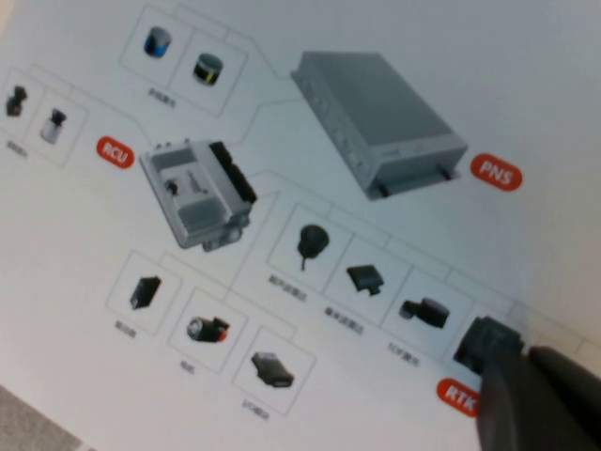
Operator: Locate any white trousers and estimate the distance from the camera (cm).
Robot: I don't see any white trousers in this image.
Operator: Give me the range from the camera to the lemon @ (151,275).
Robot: No lemon in view, so I can't say.
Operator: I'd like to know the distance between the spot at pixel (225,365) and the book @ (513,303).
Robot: No book in view, so I can't say.
